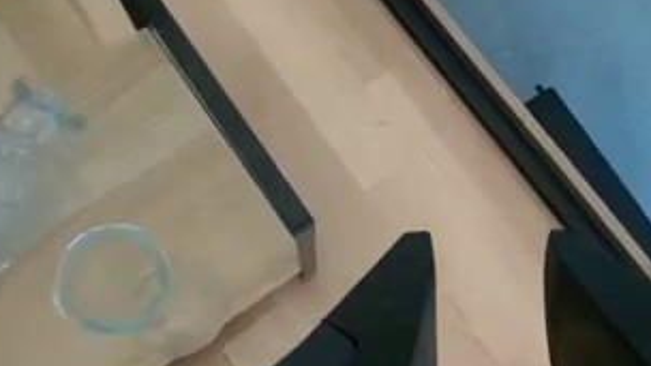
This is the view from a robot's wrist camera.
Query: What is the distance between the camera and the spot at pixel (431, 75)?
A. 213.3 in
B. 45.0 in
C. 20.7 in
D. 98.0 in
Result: C
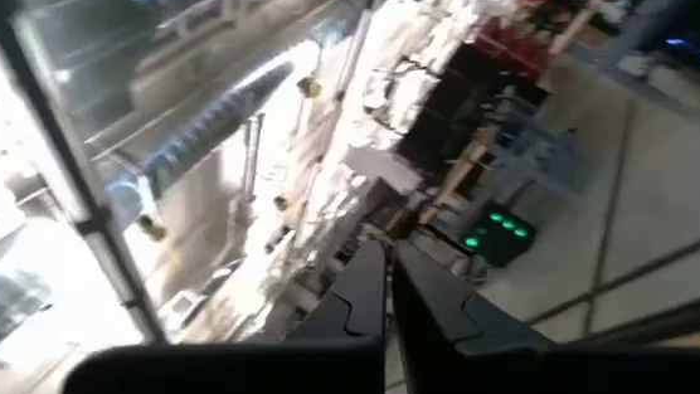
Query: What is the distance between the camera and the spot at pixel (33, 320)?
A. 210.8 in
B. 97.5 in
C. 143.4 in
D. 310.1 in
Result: B
